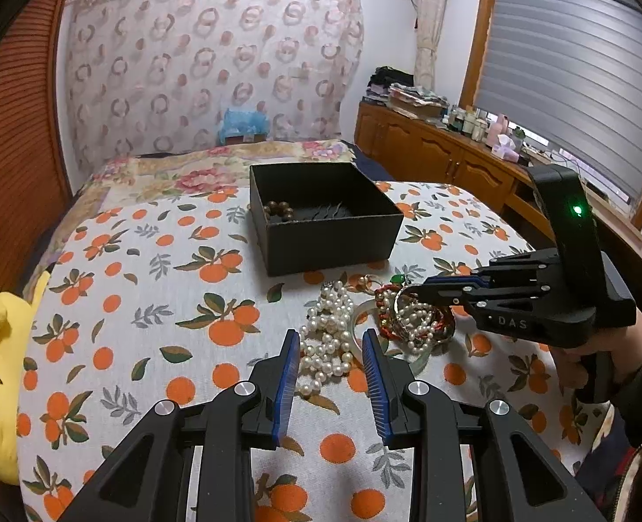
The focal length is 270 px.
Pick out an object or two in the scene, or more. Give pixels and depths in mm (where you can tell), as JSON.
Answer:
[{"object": "wooden sideboard", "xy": [442, 156], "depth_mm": 1422}, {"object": "white pearl necklace", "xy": [327, 335]}, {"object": "floral cover", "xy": [210, 164], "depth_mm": 1132}, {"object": "black box", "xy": [327, 223], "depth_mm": 219}]

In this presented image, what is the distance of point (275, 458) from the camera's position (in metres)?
0.13

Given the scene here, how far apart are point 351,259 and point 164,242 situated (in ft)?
0.65

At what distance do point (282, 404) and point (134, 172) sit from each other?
1349 mm

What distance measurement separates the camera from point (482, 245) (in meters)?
0.33

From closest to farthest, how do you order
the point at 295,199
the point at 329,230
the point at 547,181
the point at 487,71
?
the point at 547,181 < the point at 329,230 < the point at 295,199 < the point at 487,71

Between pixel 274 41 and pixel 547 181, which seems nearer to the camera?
pixel 547 181

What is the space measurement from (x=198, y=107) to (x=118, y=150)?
2.274 feet

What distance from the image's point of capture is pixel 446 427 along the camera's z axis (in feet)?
0.18

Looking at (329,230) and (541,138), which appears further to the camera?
(541,138)

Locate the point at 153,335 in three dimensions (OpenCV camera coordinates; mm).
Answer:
(-131, 56, 176)

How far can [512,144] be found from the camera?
3.657 ft

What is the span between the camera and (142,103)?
4.487ft

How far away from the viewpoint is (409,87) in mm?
1548

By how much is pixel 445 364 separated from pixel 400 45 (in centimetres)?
255.7

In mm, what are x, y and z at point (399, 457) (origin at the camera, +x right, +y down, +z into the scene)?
(48, 121, 130)

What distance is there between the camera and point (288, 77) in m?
1.71

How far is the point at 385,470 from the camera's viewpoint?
0.403 ft
